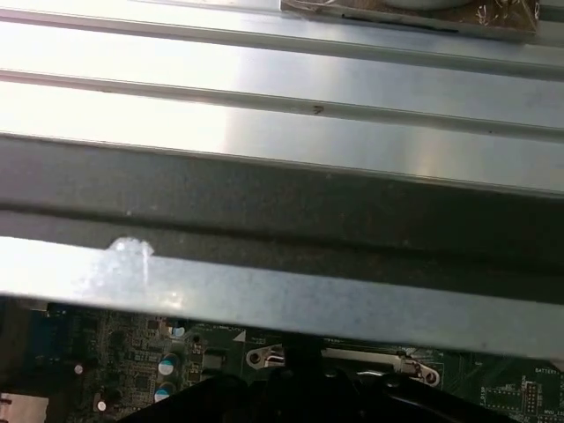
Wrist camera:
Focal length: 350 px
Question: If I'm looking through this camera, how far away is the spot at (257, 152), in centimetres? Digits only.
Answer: 21.9

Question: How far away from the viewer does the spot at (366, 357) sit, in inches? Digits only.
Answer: 7.3

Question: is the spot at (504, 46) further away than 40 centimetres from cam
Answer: no

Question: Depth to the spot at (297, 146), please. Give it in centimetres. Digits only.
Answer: 22.0

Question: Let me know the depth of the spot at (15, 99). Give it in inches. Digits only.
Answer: 8.6

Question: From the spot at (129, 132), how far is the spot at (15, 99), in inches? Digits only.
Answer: 3.0

